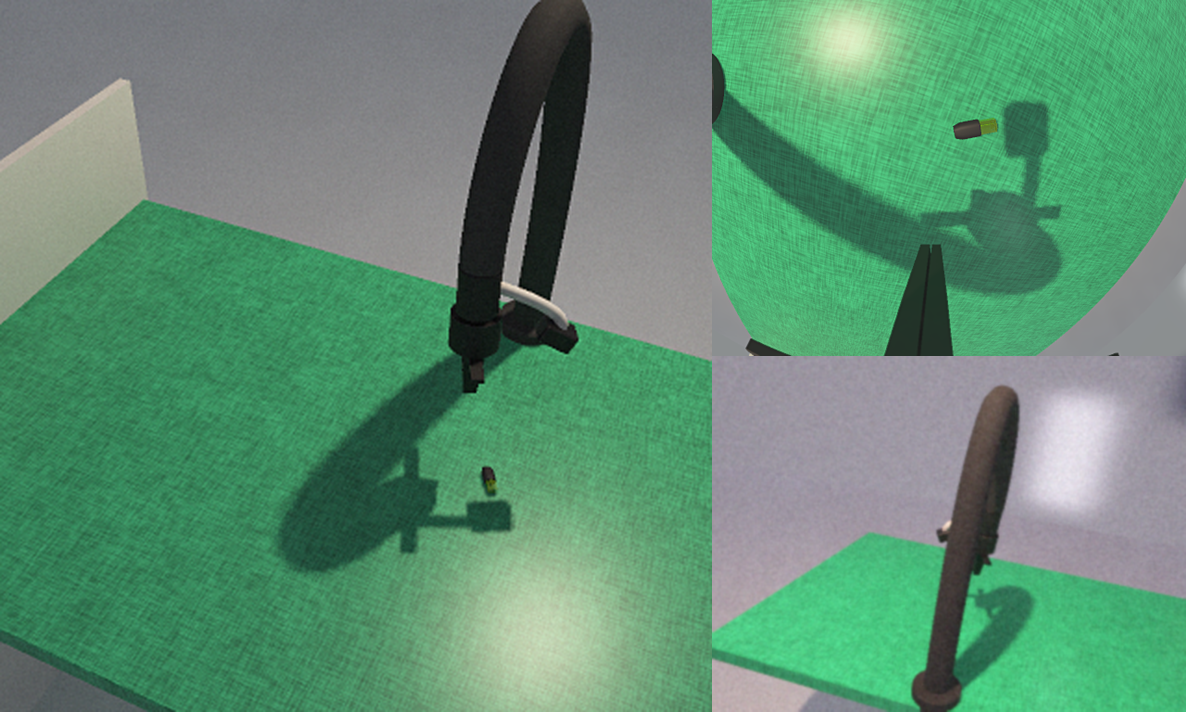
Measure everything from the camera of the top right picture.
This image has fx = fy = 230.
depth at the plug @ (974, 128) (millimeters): 193
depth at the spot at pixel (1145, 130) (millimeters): 223
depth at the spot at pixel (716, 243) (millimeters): 232
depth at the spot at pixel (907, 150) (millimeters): 208
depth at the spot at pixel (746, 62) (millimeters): 148
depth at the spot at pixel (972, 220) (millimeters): 247
